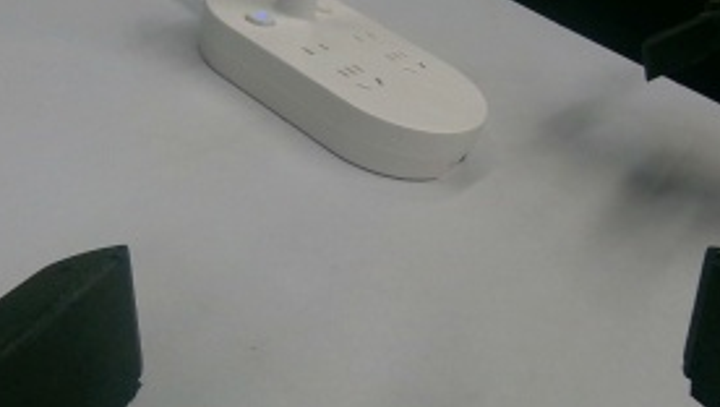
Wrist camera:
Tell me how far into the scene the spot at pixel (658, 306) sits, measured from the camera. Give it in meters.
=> Around 0.269 m
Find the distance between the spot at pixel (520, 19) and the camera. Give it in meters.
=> Around 0.549 m
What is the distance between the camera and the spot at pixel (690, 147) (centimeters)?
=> Around 43.0 cm
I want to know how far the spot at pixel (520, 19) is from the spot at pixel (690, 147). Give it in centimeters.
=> Around 20.3 cm
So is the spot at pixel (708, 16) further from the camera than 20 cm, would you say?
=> Yes
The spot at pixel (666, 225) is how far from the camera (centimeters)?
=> Around 32.9 cm
